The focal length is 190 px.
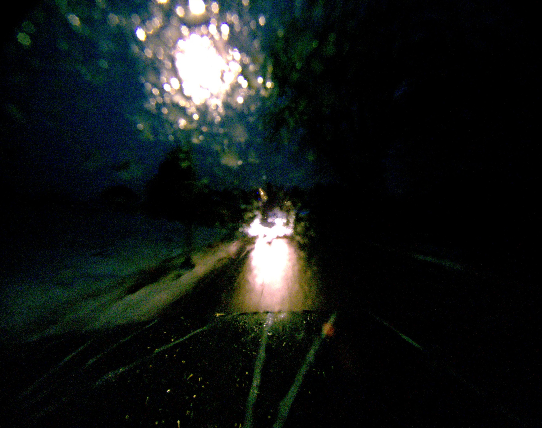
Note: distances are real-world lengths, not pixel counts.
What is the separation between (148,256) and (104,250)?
2770 mm

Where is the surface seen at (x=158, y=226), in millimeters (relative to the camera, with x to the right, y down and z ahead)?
(-13510, 1246, 22622)

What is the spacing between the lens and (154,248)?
11285 mm

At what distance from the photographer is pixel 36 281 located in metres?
5.72

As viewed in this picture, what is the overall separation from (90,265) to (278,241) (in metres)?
9.07

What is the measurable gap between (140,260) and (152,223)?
19.8 m

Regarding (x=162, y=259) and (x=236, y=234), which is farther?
(x=236, y=234)

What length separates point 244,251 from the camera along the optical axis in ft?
30.2

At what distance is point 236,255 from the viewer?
8.18m

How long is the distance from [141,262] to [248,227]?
64.3 feet

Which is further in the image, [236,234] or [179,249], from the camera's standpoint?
[236,234]

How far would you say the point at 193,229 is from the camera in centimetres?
2229

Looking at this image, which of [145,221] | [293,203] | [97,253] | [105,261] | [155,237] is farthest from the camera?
[293,203]

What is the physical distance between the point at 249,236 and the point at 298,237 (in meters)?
3.92

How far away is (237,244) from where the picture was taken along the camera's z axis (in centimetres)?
1123

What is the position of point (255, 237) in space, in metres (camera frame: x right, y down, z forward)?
(-1.33, 1.63, 14.84)

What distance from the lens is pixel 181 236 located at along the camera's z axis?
16229 millimetres

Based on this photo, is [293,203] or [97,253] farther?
[293,203]

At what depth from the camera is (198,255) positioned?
29.2 feet

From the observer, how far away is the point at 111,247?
1074cm

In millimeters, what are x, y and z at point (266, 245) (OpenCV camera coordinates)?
(-298, 1625, 10443)

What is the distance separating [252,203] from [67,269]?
6345 cm

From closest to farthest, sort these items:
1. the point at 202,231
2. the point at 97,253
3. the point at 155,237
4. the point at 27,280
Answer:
the point at 27,280 < the point at 97,253 < the point at 155,237 < the point at 202,231
